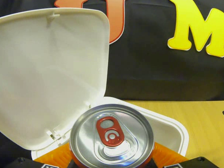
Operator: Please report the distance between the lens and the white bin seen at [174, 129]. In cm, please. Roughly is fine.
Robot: I'd say 16 centimetres.
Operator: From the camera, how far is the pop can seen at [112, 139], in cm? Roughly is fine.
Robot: 9 centimetres from the camera.
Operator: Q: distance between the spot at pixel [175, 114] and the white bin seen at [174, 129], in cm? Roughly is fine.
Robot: The distance is about 42 centimetres.
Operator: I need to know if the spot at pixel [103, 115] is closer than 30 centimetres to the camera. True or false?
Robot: true
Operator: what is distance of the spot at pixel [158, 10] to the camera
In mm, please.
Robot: Roughly 345 millimetres.
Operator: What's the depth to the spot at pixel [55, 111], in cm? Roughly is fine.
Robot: Somewhere near 14 centimetres.
